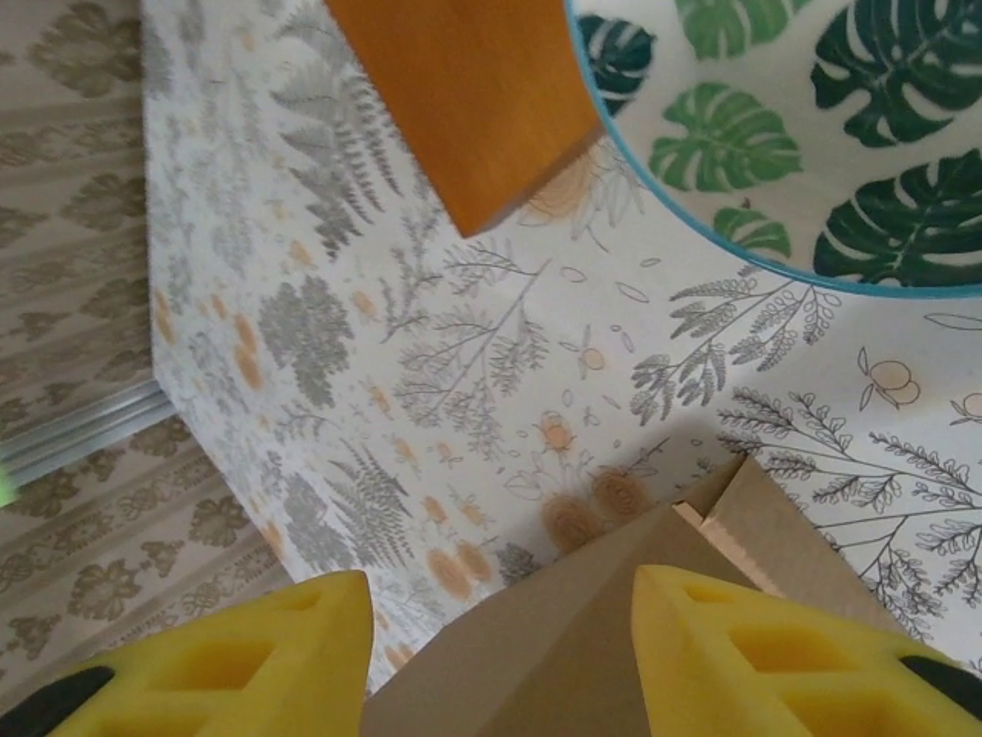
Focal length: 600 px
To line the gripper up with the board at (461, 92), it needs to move 1 centimeter left.
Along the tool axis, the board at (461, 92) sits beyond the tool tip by 15 centimeters.
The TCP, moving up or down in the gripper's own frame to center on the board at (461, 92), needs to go 7 centimeters up.
